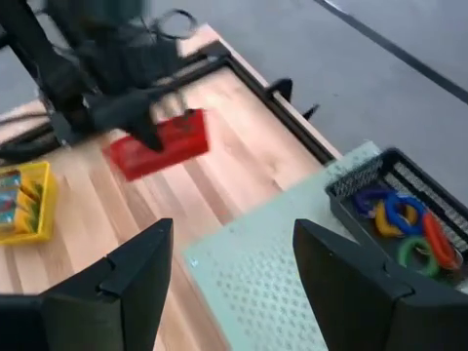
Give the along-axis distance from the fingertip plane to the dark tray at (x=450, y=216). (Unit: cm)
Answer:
I'd say 22 centimeters.
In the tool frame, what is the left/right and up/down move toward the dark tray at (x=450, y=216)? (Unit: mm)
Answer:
It's 269 millimeters to the right and 112 millimeters down in the gripper's frame.
